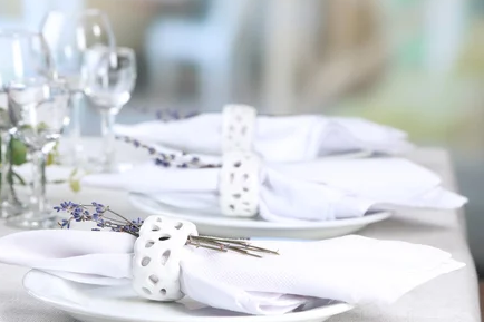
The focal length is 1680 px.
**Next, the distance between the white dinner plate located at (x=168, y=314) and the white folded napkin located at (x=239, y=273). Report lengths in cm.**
5.0 centimeters

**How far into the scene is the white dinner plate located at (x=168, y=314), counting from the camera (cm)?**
103.2 centimeters

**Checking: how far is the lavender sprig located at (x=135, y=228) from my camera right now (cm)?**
107.8 centimeters

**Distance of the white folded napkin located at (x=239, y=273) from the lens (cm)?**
102.9 centimeters

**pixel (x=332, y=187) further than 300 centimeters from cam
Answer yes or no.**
no

